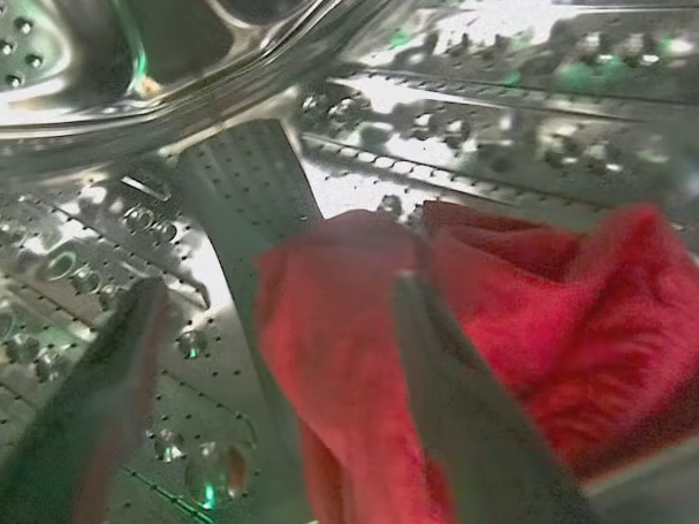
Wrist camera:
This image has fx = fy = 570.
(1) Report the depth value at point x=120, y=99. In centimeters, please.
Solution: 33 cm.
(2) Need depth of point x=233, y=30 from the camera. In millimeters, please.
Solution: 331 mm.
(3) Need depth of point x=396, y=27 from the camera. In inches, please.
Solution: 13 in.
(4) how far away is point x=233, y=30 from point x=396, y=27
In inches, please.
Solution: 4 in.
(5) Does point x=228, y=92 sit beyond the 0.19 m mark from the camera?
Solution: Yes.
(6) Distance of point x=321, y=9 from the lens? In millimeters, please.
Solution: 338 mm.
